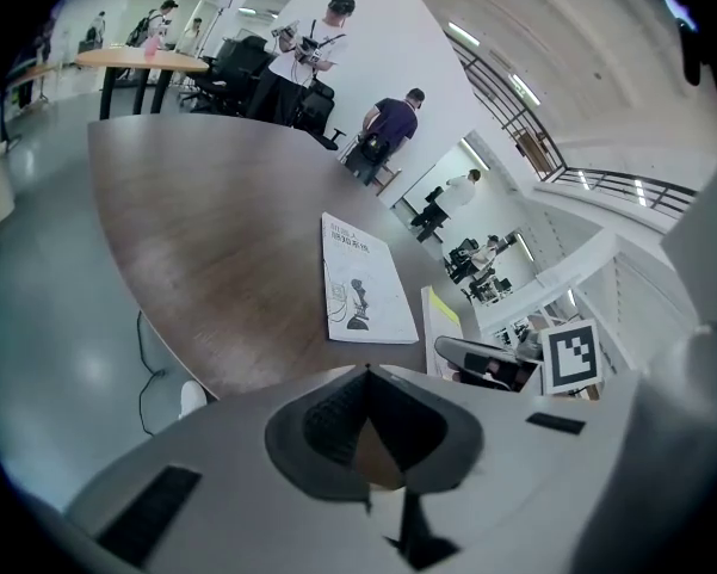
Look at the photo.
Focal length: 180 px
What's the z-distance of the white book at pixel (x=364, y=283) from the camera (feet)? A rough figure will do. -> 1
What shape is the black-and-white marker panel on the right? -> Roughly square
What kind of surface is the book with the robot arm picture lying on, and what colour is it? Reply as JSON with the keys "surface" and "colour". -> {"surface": "table", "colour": "brown"}
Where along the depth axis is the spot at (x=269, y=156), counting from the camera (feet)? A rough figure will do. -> 1
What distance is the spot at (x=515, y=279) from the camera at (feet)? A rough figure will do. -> 17
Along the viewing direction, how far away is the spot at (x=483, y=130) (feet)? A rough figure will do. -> 8
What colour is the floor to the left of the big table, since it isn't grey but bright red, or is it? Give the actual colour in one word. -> Grey
